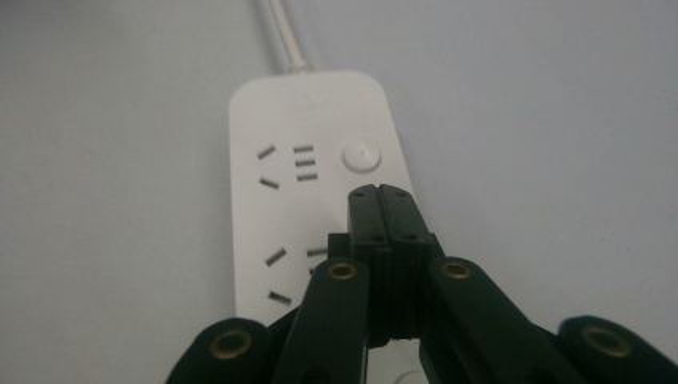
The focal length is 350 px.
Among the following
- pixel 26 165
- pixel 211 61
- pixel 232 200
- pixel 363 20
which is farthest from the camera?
pixel 363 20

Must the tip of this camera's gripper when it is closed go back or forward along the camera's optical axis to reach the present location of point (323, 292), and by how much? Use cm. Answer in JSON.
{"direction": "back", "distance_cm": 5.0}

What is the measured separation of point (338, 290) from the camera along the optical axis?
0.206ft

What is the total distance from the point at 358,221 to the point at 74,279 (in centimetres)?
12.9

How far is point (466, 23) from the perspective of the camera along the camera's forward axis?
22.7 cm

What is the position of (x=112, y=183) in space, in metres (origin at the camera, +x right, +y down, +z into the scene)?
(-0.104, -0.004, 0.160)

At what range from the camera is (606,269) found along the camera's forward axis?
155 millimetres

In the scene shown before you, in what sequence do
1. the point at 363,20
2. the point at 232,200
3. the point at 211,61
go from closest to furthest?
the point at 232,200, the point at 211,61, the point at 363,20

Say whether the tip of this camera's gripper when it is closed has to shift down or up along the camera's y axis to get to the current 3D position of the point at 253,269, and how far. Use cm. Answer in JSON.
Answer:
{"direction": "down", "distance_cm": 1.9}

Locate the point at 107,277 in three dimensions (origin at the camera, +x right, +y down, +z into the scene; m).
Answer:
(-0.094, 0.035, 0.141)

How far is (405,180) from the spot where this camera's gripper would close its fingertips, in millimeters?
28

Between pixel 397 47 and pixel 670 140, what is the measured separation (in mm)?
161

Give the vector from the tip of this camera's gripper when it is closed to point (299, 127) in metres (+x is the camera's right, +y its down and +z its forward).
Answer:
(-0.024, -0.033, 0.029)

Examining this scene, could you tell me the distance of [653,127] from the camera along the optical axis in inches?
7.68

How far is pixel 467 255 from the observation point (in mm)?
154

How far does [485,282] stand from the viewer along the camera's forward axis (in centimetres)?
6.4

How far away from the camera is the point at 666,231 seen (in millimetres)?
166

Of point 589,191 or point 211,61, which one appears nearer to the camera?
point 589,191

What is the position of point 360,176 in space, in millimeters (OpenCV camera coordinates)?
(8, -6, 132)

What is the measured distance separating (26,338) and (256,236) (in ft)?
0.319

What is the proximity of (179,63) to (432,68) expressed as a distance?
0.146 meters

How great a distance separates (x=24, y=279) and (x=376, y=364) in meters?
0.144

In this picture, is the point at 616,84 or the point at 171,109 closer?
the point at 171,109

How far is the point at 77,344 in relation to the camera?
129 millimetres

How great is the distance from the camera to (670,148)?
18.9 cm

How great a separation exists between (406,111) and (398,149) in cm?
5.9

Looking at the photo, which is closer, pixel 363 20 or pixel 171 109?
pixel 171 109
